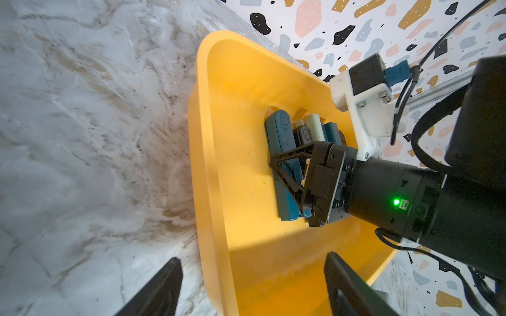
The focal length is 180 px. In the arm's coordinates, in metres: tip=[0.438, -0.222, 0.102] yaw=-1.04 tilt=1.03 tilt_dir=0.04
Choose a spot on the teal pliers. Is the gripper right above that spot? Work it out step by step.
Teal pliers: at (283, 135)
Going straight down, the gripper lands at: (234, 261)
Offset right in the picture ≈ 0.099 m
Offset up in the picture ≈ 0.137 m
Picture right, in the arm's axes = (cos(yaw), sin(yaw)) = (cos(-1.04), sin(-1.04)) = (0.506, -0.862)
Picture up, in the arm's axes = (-sin(yaw), cos(yaw)) = (0.862, 0.506)
Move = offset right × picture right + offset up × picture up = 0.099 × (0.506, -0.862) + 0.137 × (0.862, 0.506) = (0.168, -0.016) m
Target = tip + move = (0.438, -0.222) + (0.168, -0.016) = (0.606, -0.238) m
Length of the move = √(0.168² + (-0.016)²) = 0.169 m
Lined up (within 0.02 m)? 0.169 ≥ 0.02, so no
